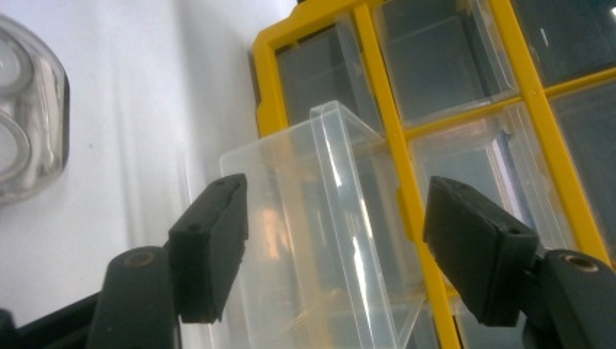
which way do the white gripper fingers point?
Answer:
The gripper fingers are black, pointing toward the drawers.
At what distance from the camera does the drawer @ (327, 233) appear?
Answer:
approximately 15.2 cm
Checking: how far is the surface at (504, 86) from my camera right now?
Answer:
approximately 21.7 cm
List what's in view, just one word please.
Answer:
drawers
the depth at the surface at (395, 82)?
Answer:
approximately 25.9 cm
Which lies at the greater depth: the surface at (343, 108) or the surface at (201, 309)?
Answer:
the surface at (343, 108)
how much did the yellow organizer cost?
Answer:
The photo doesn't show what it cost.
